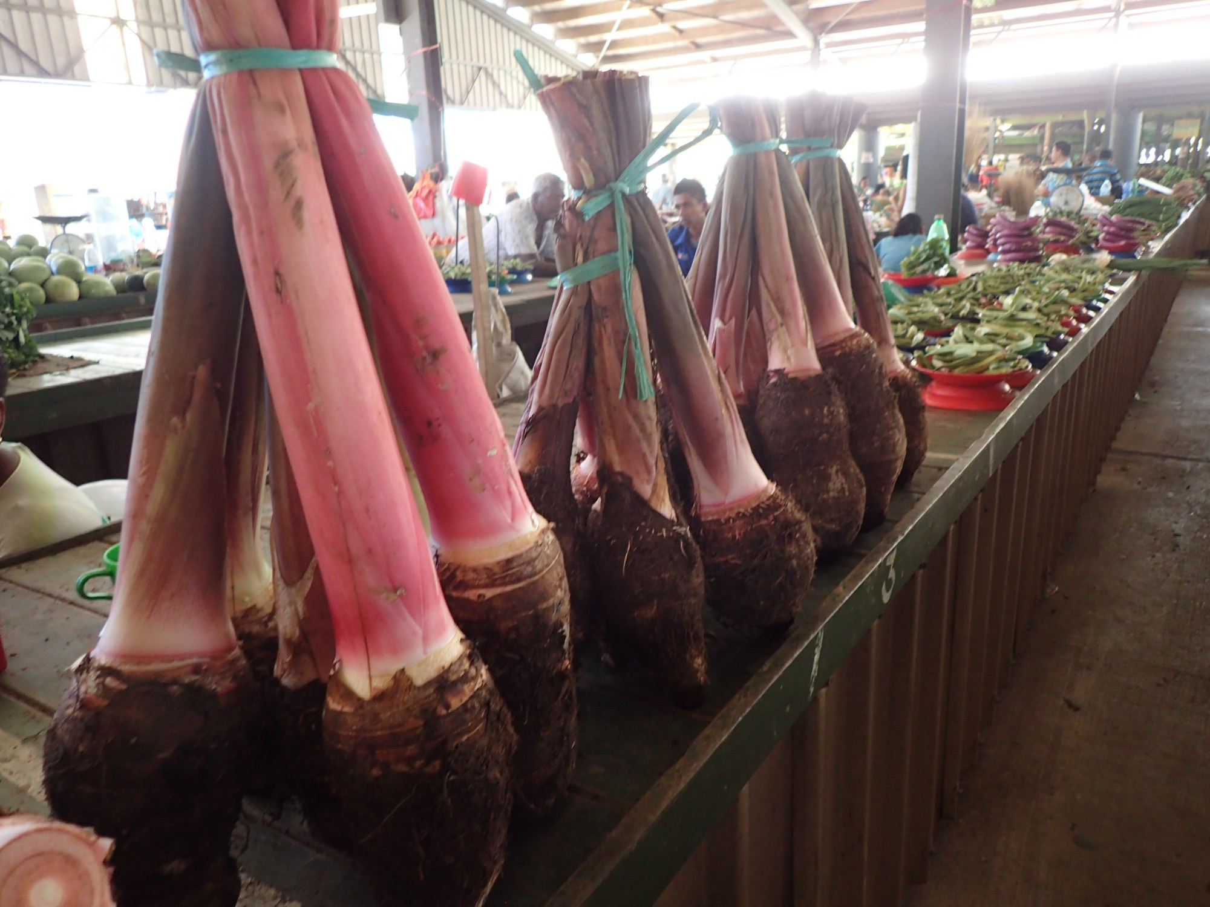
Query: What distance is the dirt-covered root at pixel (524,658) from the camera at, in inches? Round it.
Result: 27 in
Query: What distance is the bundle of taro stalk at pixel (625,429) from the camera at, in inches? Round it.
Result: 33 in
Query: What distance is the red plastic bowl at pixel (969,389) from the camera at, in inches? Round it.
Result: 73 in
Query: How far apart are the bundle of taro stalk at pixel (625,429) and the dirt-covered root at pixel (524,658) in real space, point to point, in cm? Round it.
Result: 22 cm
